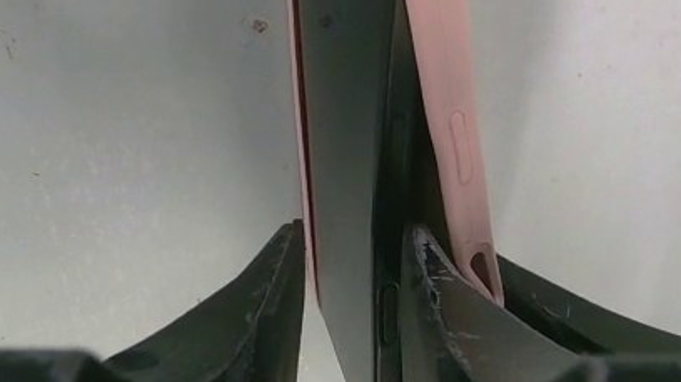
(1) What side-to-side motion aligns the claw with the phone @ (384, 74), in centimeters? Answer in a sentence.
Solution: Compared with the fingertips, the phone @ (384, 74) sits off to the side by 0.8 cm right.
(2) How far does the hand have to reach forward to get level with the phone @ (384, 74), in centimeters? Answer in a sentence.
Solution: The forward distance from the fingertips along the gripper's axis to the phone @ (384, 74) is 1.5 cm.
